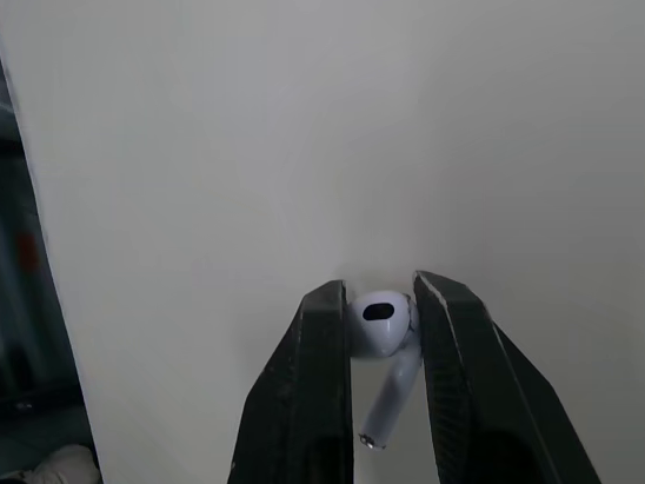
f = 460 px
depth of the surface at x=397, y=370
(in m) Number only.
0.091

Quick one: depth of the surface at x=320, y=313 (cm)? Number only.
7.9

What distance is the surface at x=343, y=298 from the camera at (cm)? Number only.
8.5

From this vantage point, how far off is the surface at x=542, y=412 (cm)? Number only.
6.1

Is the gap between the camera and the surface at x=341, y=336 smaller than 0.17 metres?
yep

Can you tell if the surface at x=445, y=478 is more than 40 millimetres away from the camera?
yep

